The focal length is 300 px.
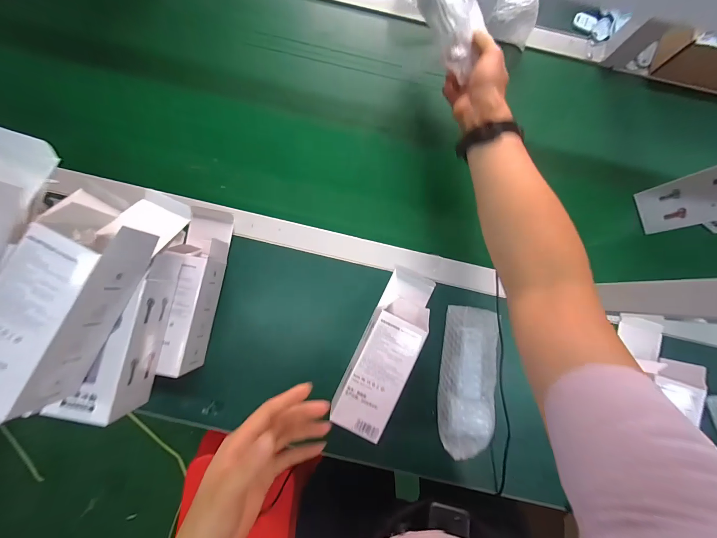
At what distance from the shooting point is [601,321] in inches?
10.46

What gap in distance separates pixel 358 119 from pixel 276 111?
0.16m

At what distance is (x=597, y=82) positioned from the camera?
546mm

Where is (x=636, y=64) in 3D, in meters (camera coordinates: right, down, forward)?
(0.471, -0.347, 0.510)

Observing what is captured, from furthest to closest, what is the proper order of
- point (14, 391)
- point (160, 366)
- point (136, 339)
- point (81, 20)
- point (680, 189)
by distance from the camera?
point (81, 20) > point (680, 189) > point (160, 366) > point (136, 339) > point (14, 391)

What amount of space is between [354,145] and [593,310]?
49.1 cm

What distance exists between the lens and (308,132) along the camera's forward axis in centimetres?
59.7

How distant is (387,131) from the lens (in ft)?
1.94

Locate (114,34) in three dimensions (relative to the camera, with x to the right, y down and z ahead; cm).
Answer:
(-47.3, -45.4, 58.3)

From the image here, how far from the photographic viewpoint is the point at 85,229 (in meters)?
0.31

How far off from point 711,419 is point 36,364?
0.88m

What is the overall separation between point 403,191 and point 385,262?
19.4 centimetres

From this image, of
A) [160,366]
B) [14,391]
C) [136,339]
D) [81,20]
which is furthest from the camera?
[81,20]

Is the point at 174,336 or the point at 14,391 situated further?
the point at 174,336

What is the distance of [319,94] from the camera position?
561 millimetres

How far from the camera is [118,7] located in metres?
0.60

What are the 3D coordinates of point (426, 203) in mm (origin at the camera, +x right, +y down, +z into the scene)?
(136, -132, 602)

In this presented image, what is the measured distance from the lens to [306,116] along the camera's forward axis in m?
0.58

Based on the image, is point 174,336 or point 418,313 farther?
point 418,313

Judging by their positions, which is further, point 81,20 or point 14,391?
point 81,20

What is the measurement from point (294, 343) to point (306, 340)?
0.083ft

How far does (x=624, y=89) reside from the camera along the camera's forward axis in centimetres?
53.0

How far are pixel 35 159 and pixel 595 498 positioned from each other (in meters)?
0.51
